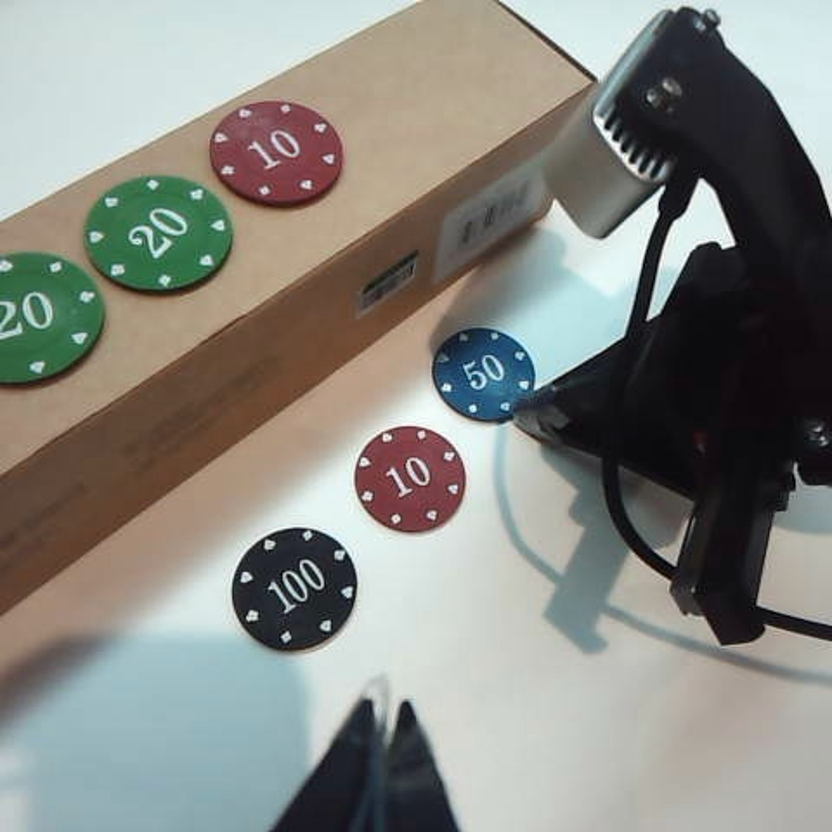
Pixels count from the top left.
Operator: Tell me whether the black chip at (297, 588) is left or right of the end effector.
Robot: left
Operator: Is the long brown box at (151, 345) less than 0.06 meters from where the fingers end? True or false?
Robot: false
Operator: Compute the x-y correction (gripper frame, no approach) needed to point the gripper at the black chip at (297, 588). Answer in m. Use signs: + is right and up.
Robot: [-0.043, -0.088]
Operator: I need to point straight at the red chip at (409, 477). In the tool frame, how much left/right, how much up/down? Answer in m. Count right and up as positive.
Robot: [-0.009, -0.069]
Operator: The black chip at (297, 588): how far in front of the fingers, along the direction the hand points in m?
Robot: 0.126
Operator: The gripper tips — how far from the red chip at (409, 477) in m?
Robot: 0.176
